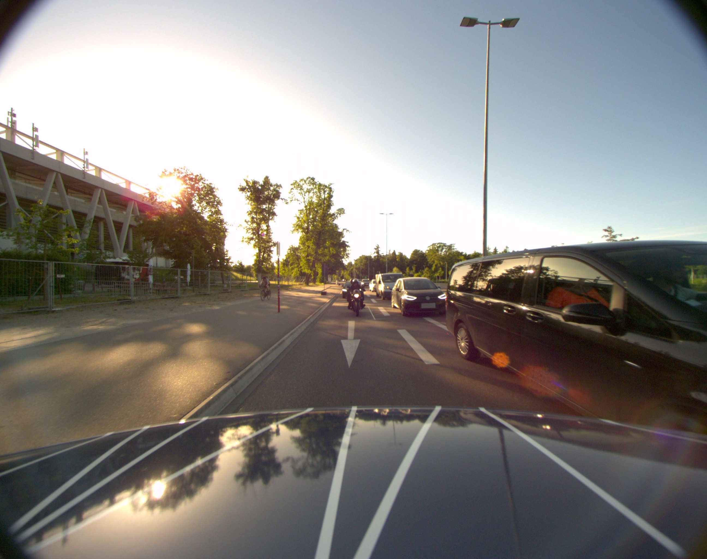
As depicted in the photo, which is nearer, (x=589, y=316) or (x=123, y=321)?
(x=589, y=316)

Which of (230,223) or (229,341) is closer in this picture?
(229,341)

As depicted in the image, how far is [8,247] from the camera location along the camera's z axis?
1383 cm

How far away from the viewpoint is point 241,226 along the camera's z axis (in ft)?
139

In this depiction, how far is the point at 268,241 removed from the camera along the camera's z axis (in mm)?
41124

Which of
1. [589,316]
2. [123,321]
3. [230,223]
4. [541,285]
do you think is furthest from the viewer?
[230,223]

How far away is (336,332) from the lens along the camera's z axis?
26.3ft

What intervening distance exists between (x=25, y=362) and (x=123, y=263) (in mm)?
31249

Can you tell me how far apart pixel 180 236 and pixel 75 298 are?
2323 cm

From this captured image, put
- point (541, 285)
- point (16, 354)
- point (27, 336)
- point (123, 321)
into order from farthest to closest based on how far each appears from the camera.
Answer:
1. point (123, 321)
2. point (27, 336)
3. point (16, 354)
4. point (541, 285)

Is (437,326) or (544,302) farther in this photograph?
(437,326)

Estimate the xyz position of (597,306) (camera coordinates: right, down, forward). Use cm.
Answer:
(253, 25, 259)

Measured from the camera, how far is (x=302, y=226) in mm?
49121

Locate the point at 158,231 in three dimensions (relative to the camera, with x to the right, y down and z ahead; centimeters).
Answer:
(-2648, -676, 3343)

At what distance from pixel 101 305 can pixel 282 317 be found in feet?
34.0

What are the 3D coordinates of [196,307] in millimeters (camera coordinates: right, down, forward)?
(-8101, 1296, 12708)

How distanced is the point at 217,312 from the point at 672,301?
507 inches

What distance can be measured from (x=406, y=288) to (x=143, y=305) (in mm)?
13769

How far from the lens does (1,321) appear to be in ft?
27.0

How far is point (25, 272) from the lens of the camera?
535 inches

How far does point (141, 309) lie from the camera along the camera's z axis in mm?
11684

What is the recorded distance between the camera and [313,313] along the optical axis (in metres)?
11.4

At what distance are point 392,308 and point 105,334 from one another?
420 inches
